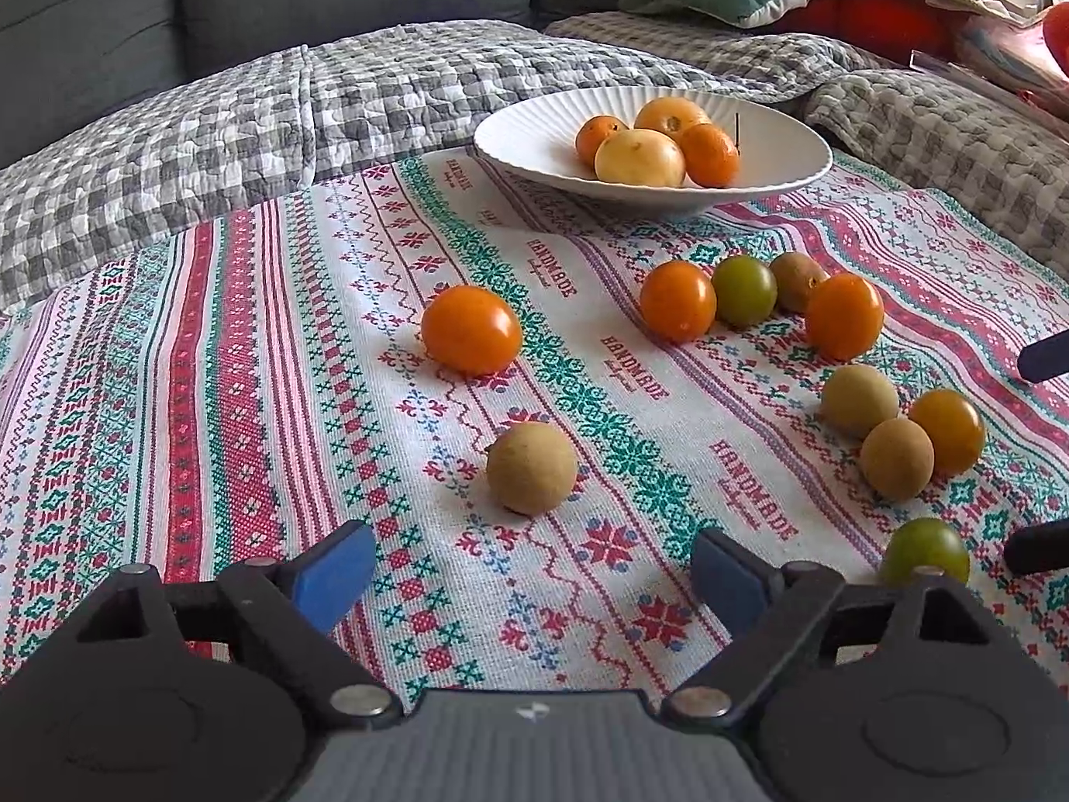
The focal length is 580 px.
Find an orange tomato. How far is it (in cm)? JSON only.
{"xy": [471, 330], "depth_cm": 20.5}
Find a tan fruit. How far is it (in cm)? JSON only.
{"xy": [532, 467], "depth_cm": 15.9}
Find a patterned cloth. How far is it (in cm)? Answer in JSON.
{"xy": [278, 349], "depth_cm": 22.7}
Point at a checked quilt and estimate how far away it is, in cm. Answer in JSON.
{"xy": [239, 116], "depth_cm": 34.8}
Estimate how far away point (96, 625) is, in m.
0.065
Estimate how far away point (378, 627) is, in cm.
13.8
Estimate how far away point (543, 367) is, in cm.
22.2
